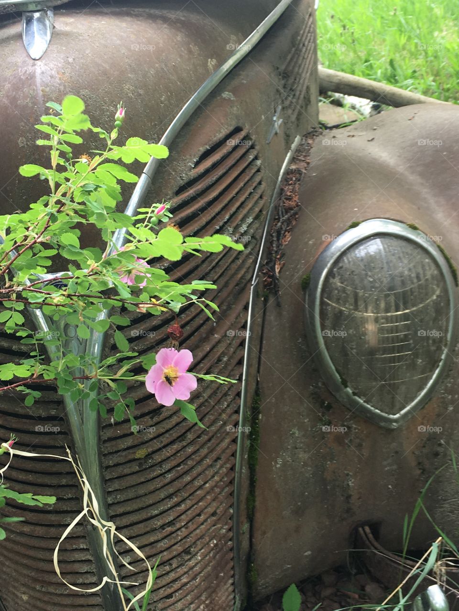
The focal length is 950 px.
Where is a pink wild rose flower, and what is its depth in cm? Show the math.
Location: (171, 376)
Opposite edges: (164, 405), (177, 350)
Size in the image = sqrt((177 - 164)^2 + (405 - 350)^2) = 57 px
Real size: about 5.5 cm
Distance from the camera = focal length * real size / size in the image = 950 * 5.5 / 57 = 91.7 cm
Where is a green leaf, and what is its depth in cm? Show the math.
Location: (138, 151)
Opposite edges: (107, 154), (168, 150)
Size in the image = sqrt((168 - 107)^2 + (154 - 150)^2) = 61 px
Real size: about 5.6 cm
Distance from the camera = focal length * real size / size in the image = 950 * 5.6 / 61 = 87.2 cm
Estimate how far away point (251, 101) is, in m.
1.300
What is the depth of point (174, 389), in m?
0.933
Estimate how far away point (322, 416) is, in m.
1.243
